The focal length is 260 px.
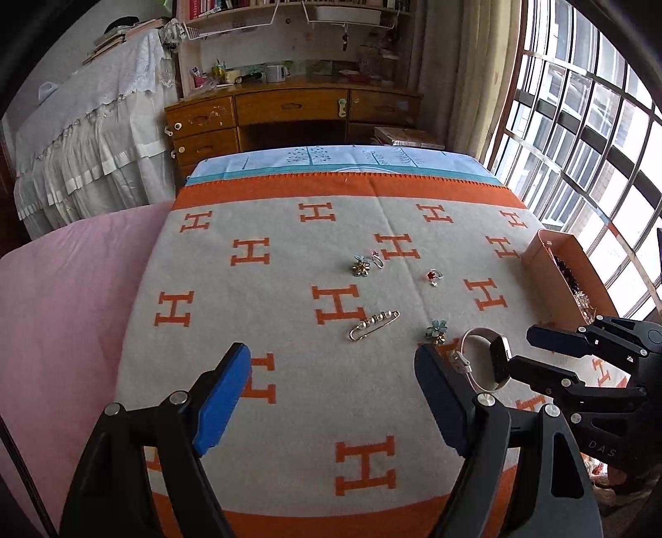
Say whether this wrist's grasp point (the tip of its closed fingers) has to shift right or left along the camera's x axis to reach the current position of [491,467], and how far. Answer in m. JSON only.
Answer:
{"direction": "right", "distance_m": 0.042}

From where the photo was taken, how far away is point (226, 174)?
0.411 meters

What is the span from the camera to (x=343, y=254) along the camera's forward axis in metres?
0.287

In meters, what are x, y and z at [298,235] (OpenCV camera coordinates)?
(-0.038, -0.055, 0.305)

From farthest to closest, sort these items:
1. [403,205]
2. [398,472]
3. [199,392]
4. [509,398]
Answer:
[403,205] → [509,398] → [398,472] → [199,392]

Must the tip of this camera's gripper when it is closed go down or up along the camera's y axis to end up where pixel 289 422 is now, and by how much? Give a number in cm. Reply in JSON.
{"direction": "down", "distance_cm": 7.5}

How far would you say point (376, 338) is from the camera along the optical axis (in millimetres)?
222

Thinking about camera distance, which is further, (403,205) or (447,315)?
(403,205)

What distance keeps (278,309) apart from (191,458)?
0.636 ft

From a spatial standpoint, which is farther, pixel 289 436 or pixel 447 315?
pixel 447 315

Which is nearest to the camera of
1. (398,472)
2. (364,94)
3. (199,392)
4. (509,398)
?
(199,392)

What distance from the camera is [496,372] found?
194 millimetres

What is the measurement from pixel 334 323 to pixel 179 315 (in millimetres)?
160

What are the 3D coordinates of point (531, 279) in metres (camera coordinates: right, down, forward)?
(0.281, -0.002, 0.272)

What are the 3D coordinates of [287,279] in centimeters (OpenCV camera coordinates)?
(-4.4, -0.2, 26.2)

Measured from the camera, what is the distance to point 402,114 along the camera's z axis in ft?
3.141

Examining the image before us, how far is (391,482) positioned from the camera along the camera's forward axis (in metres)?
0.143

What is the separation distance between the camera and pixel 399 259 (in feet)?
0.934

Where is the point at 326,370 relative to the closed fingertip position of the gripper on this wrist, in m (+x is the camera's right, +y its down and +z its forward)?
(-0.002, 0.040, 0.072)

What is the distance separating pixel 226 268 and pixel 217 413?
0.717 feet

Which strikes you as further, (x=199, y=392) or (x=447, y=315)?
(x=447, y=315)

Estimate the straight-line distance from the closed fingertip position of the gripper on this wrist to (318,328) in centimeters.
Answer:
9.8

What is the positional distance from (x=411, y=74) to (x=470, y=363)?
1.367 meters

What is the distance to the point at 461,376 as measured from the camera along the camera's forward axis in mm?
83

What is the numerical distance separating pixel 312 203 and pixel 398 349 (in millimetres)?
232

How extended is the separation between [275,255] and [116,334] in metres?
0.353

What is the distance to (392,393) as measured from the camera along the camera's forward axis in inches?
7.49
